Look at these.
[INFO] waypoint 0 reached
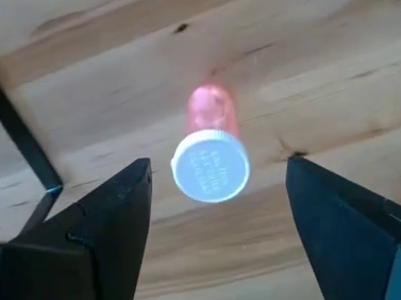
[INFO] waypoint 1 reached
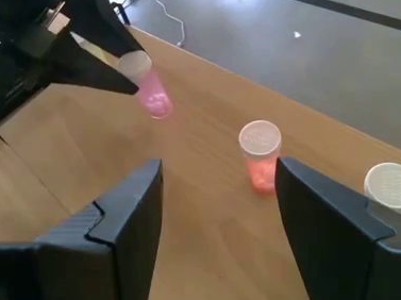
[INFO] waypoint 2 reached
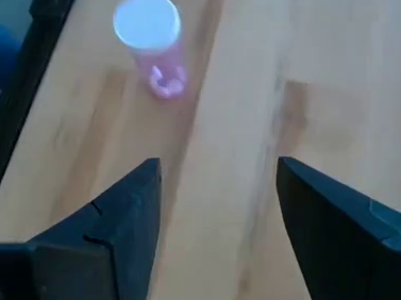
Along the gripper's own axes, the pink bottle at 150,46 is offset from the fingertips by 2.7 centimetres left, 3.2 centimetres up and 4.0 centimetres forward.
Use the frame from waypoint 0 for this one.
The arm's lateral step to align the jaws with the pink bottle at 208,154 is 0.5 centimetres left.
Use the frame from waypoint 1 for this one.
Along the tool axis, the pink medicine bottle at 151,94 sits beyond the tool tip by 19.1 centimetres.
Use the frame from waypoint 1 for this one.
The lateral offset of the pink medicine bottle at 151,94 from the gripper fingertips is 4.6 centimetres left.
